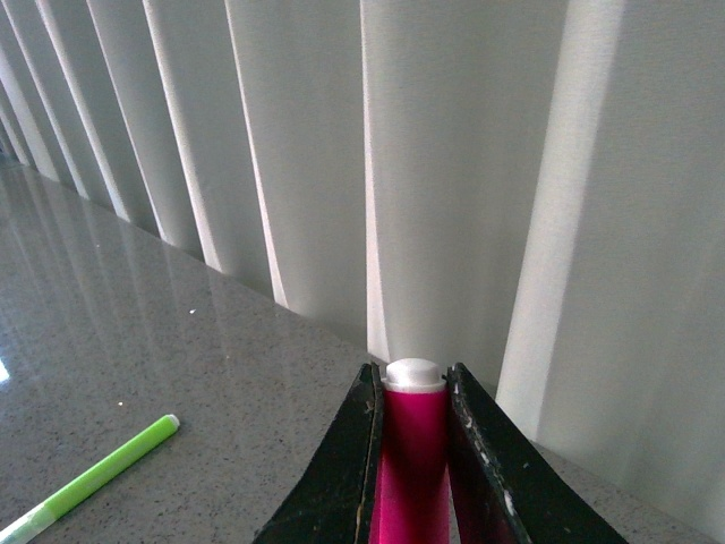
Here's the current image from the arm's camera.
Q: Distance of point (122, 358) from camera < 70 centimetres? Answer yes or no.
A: yes
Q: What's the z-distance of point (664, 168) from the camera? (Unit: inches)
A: About 9.3 inches.
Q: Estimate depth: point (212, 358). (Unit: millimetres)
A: Maybe 454 millimetres.
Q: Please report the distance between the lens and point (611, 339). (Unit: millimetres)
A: About 296 millimetres.
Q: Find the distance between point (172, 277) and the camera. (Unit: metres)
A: Somewhere near 0.607 metres.
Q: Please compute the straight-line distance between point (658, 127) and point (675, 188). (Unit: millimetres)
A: Straight line: 39 millimetres.
